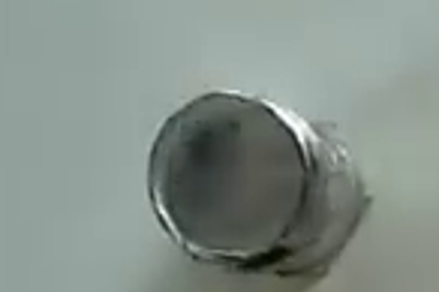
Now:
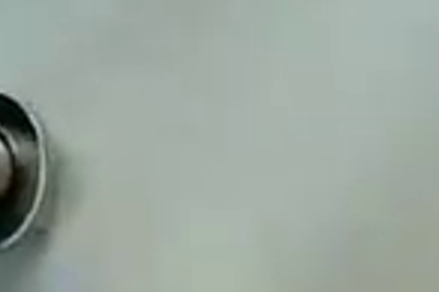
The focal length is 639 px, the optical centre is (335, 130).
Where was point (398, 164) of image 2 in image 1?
out of view
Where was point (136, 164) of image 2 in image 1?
out of view
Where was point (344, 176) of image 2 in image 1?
out of view
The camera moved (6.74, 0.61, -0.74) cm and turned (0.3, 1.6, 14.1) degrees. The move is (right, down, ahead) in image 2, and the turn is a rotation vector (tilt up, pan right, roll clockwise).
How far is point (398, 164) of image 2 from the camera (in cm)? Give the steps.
Match in image 1: out of view, so can't triangulate
Depth ≈ 13.2 cm
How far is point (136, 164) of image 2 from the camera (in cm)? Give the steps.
Match in image 1: out of view, so can't triangulate
Depth ≈ 13.5 cm
